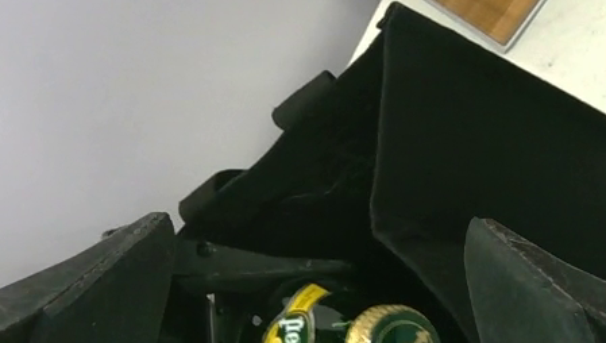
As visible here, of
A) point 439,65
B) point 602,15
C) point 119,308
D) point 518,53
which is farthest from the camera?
point 518,53

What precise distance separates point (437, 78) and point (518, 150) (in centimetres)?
5.3

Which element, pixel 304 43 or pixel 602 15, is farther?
pixel 304 43

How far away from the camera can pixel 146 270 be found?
5.01 inches

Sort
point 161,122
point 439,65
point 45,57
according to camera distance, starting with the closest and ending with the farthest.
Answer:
1. point 439,65
2. point 45,57
3. point 161,122

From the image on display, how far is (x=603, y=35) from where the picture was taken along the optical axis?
0.50m

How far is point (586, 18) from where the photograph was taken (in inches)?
20.46

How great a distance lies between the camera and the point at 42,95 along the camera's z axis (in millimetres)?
670

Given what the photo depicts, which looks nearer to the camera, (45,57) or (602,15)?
(602,15)

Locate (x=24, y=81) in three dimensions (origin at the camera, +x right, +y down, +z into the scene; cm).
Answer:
(-30.5, -9.9, 65.4)

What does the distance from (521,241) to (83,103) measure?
2.153ft

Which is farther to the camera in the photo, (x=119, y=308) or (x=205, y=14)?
(x=205, y=14)

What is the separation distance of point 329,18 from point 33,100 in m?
0.38

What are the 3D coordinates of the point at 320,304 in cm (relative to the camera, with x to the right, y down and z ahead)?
(0.7, 5.3, 23.5)

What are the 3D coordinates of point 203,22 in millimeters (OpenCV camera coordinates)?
(-121, -182, 714)

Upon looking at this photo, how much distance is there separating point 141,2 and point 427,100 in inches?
19.90

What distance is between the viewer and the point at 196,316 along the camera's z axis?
303 mm

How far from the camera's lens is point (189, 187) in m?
0.81

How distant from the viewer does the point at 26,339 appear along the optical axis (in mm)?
78

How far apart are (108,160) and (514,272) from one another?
2.267 ft

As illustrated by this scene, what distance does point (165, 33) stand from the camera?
2.294 ft

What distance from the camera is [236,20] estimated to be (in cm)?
73.3
